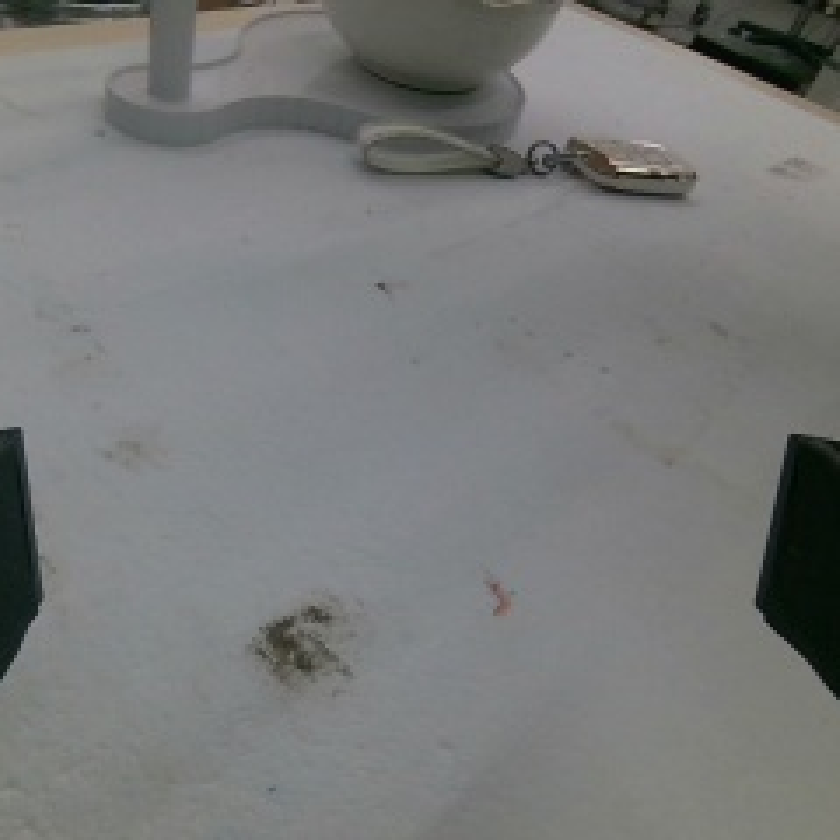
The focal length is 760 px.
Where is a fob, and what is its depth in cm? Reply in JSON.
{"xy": [628, 166], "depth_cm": 39.4}
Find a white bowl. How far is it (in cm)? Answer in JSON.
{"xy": [432, 43], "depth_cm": 38.1}
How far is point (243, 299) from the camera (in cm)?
27.6
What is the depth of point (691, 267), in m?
0.358
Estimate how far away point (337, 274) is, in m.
0.298
